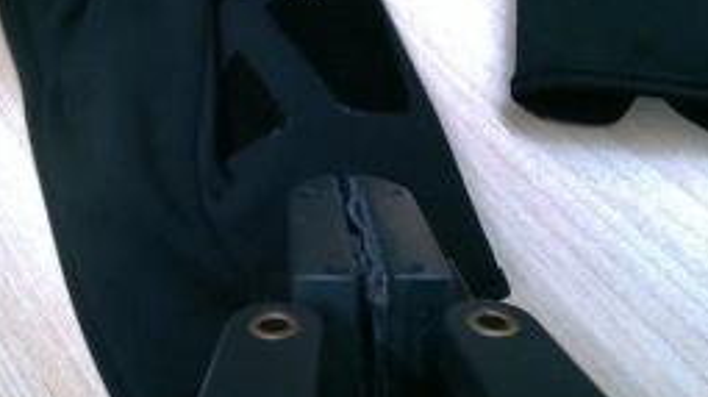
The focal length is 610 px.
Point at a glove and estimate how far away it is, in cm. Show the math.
Location: (217, 79)
Edges: (37, 154), (389, 27)
Span in the image = sqrt((389 - 37)^2 + (154 - 27)^2) = 374 px
Actual span ≈ 10.2 cm
Distance = focal length * actual span / span in the image = 610 * 10.2 / 374 = 16.6 cm
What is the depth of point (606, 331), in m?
0.134
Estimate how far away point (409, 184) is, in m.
0.137
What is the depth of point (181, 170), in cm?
15.3
